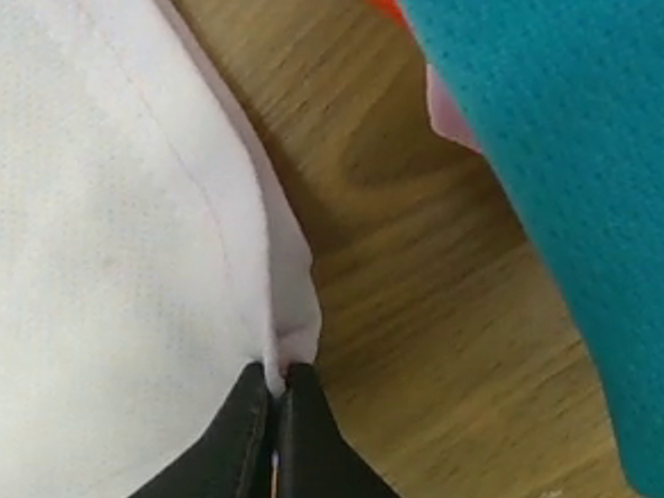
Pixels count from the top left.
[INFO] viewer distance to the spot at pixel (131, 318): 15.2 cm.
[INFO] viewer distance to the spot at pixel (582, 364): 15.0 cm.
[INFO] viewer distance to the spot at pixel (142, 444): 15.8 cm.
